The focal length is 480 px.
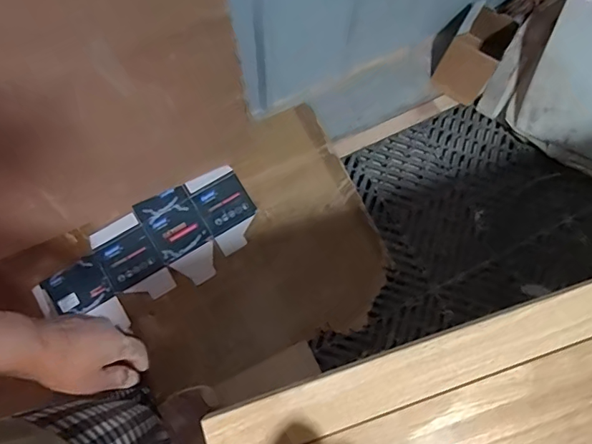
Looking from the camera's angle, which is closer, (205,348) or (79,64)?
(79,64)

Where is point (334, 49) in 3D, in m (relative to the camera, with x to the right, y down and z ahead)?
(0.090, -0.404, 1.125)

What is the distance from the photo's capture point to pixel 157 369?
1.042m

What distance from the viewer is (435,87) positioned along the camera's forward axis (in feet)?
4.133

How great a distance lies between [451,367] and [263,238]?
0.768 m

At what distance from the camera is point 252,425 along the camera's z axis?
383 millimetres

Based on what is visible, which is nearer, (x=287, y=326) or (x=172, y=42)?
(x=172, y=42)

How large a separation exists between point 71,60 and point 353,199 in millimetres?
689

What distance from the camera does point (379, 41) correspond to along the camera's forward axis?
3.863 ft

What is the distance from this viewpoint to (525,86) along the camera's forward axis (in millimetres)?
1235

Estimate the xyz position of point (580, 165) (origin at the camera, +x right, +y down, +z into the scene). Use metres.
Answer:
(0.728, -0.144, 1.233)

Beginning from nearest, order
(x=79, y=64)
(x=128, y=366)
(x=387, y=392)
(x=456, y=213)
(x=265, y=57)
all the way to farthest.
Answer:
(x=387, y=392) < (x=128, y=366) < (x=79, y=64) < (x=265, y=57) < (x=456, y=213)

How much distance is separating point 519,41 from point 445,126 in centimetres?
32.8

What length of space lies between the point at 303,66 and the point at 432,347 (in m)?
0.882

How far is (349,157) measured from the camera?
121.8cm

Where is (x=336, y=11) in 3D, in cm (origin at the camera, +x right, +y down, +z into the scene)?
(8.6, -44.4, 101.8)

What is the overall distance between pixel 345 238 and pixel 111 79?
2.026 ft

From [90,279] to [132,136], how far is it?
37.4 cm

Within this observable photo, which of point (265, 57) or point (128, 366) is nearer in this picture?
point (128, 366)

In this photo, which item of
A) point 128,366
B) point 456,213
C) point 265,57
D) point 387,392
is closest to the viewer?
point 387,392

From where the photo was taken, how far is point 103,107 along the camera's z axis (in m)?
0.826

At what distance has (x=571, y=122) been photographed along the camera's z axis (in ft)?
3.995

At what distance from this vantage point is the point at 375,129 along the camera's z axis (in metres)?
1.242
